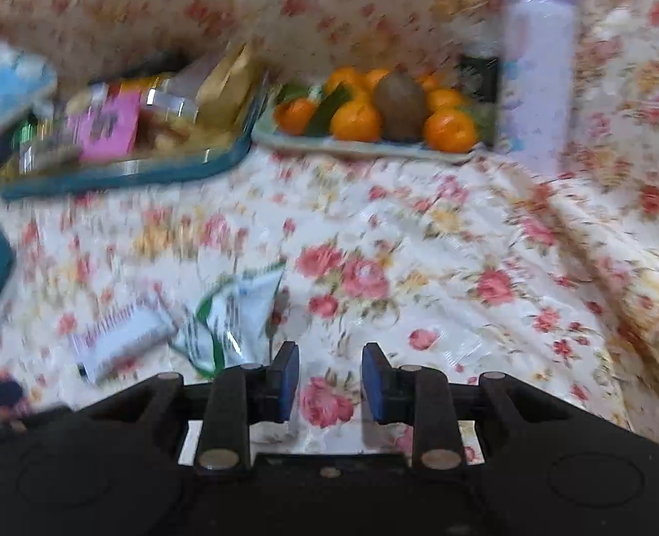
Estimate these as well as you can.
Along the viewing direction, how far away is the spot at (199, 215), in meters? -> approximately 0.256 meters
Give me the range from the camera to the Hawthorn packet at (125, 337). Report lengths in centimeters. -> approximately 18.0 centimeters
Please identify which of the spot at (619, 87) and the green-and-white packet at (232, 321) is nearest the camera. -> the green-and-white packet at (232, 321)
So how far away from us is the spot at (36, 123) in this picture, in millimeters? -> approximately 303 millimeters
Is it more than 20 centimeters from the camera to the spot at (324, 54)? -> yes
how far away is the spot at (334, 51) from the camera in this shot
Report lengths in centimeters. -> approximately 35.4 centimeters
